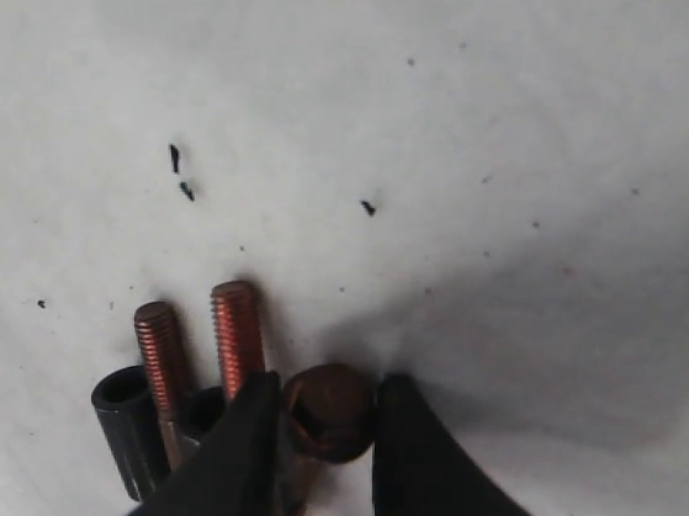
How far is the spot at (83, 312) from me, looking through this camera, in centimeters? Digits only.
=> 16.9
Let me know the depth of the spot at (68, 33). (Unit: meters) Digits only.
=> 0.121
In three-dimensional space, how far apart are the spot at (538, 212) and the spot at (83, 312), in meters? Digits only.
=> 0.132
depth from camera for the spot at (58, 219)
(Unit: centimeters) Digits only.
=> 15.5
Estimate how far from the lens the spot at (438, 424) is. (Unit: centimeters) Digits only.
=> 9.8
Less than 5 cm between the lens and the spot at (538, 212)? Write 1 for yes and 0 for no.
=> 0
